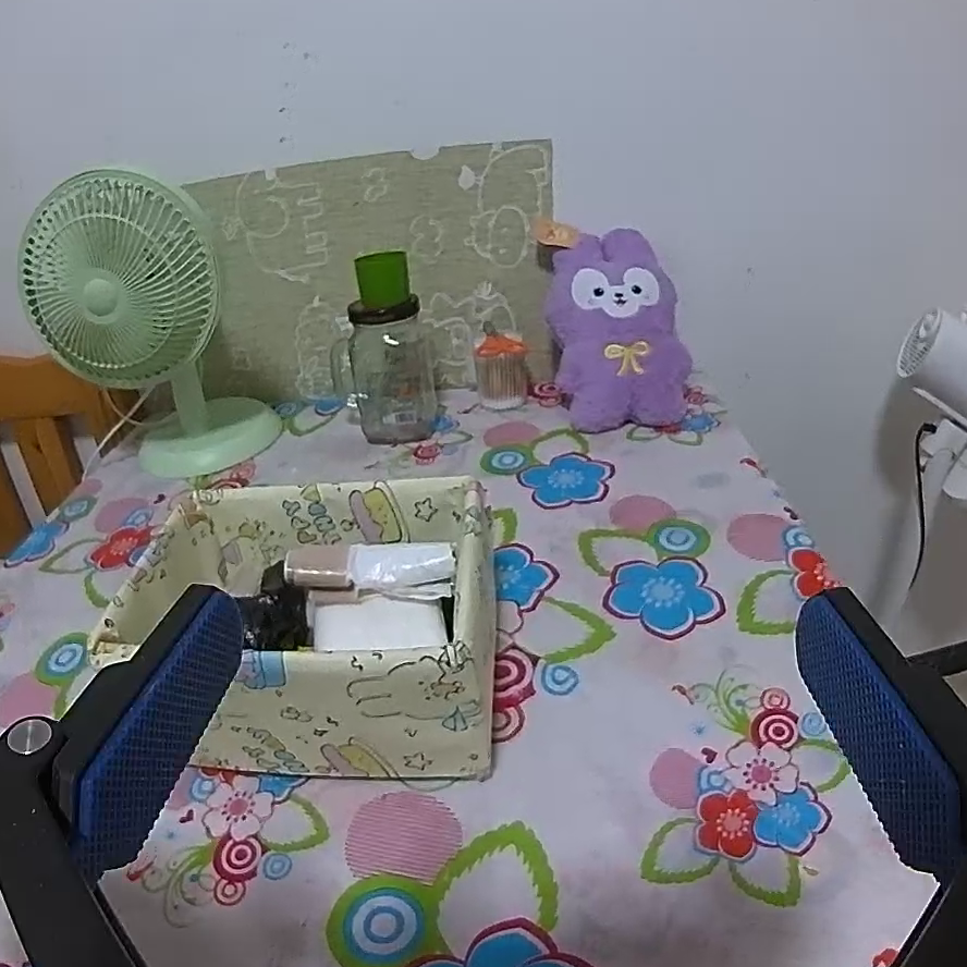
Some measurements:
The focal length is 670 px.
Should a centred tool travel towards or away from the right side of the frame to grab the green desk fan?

Away from

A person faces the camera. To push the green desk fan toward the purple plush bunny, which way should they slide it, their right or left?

Left

